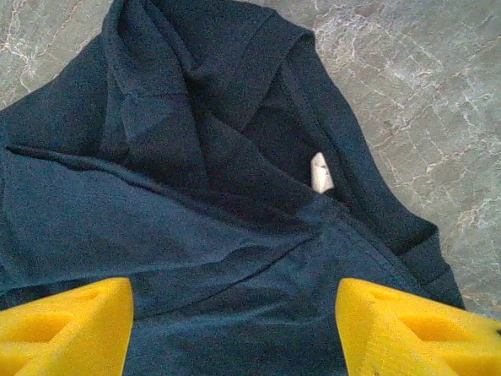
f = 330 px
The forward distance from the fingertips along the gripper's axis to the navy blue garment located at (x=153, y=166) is 10.5 centimetres.
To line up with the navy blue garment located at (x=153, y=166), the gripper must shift left.
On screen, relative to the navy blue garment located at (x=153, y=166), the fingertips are lower.
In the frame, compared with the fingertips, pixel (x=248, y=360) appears lower.
